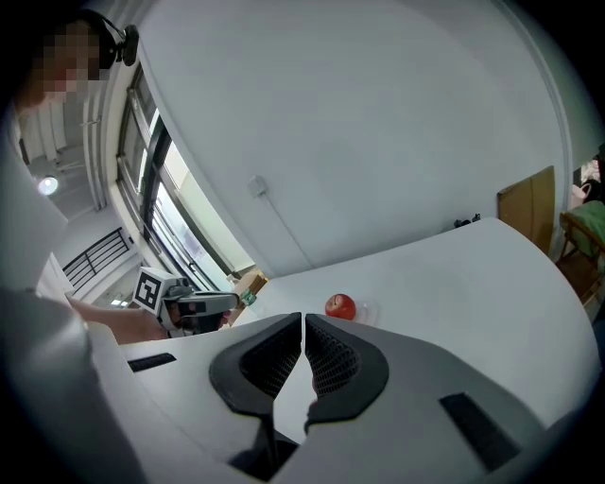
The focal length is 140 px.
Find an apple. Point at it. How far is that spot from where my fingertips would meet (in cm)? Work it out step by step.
Where the fingertips would meet: at (294, 309), depth ≈ 10.7 cm
Apple: at (338, 306), depth ≈ 33.6 cm
Ahead = object depth - fingertip depth = 33.6 - 10.7 = 22.9 cm
Right of the fingertips ≈ 9.5 cm
Down from the fingertips ≈ 11.0 cm
Straight-line distance = √(ahead² + right² + down²) = √(22.9² + 9.5² + 11.0²) = 27.1 cm
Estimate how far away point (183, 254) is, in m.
1.80
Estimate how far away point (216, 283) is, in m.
1.89
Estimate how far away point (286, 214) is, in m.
0.69
